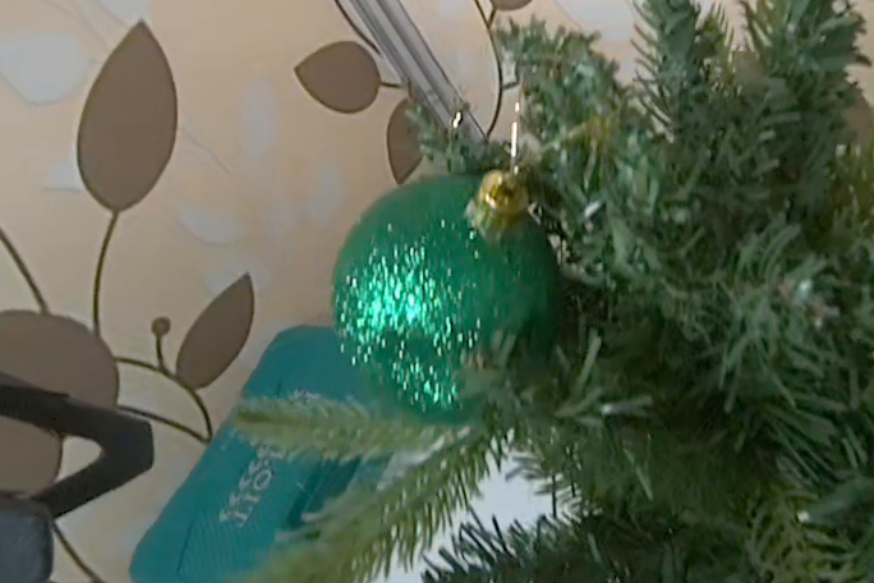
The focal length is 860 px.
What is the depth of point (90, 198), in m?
0.749
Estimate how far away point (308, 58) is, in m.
0.872
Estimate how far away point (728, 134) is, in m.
0.202
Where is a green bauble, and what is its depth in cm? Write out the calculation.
Position in the image: (441, 270)
Opposite edges: (358, 367), (519, 211)
Size in pixels = sqrt((519 - 358)**2 + (367 - 211)**2) = 224 px
Physical size ~ 5.1 cm
Depth = focal length * physical size / size in pixels = 860 * 5.1 / 224 = 19.6 cm
